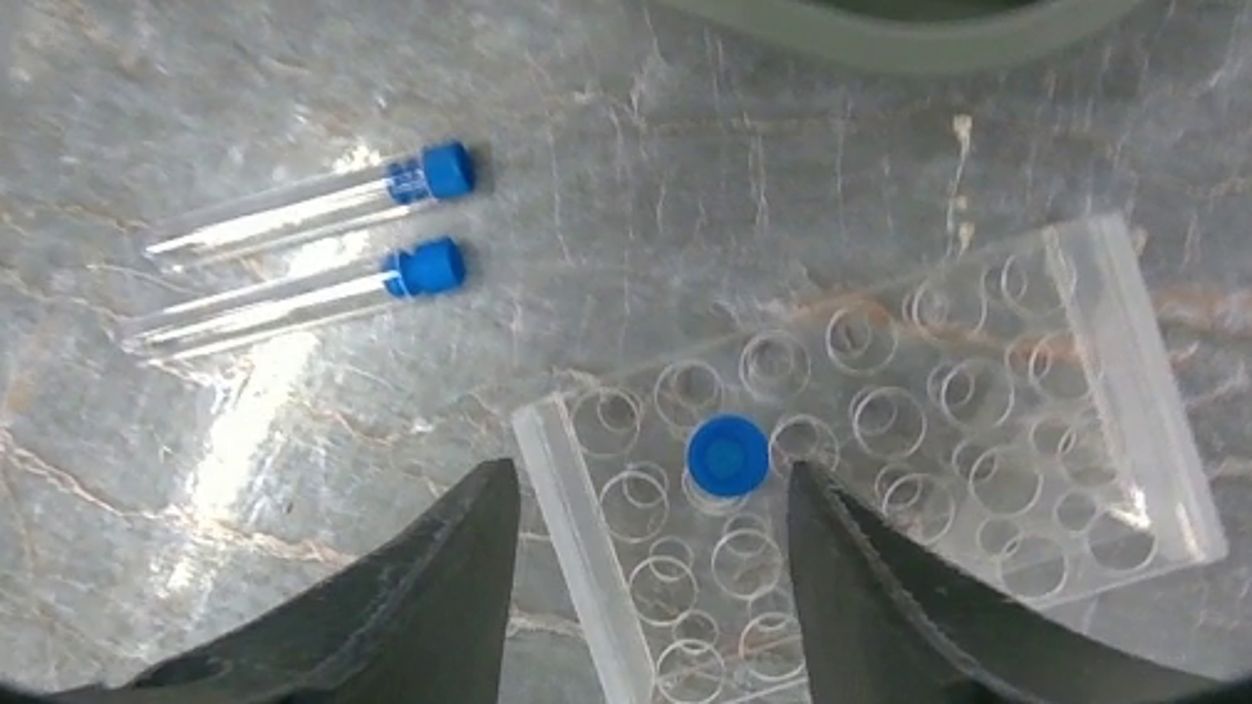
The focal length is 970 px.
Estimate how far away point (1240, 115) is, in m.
0.226
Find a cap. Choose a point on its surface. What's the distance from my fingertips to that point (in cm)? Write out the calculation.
Where the fingertips would meet: at (652, 492), depth ≈ 14.9 cm
Cap: at (430, 268), depth ≈ 22.8 cm
Ahead = object depth - fingertip depth = 22.8 - 14.9 = 7.9 cm
Right of the fingertips ≈ -5.3 cm
Down from the fingertips ≈ -4.1 cm
Distance = √(ahead² + right² + down²) = √(7.9² + (-5.3)² + (-4.1)²) = 10.4 cm
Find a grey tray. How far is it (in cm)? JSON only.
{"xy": [898, 30], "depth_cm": 16.9}
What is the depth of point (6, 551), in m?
0.249
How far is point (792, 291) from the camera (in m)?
0.234
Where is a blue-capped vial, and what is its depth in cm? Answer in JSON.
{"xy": [318, 206], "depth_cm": 24.0}
